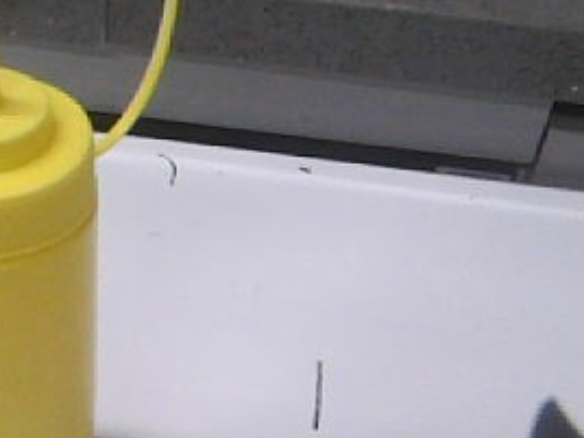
| extra camera distance the point at (347, 227) compared to the point at (14, 408) | 22.3 cm |
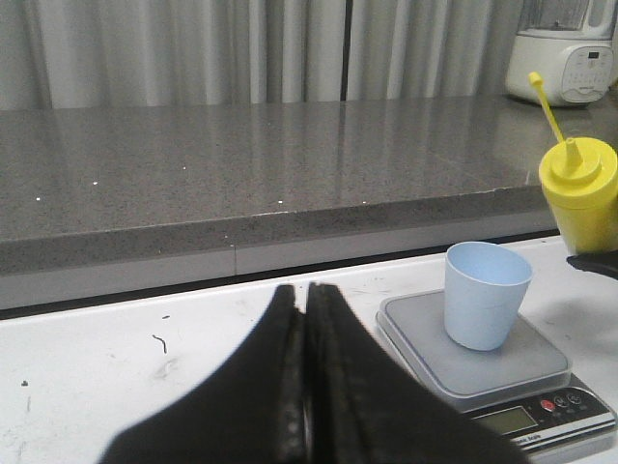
| extra camera distance the point at (451, 45) compared to the point at (275, 390) | 122.1 cm |
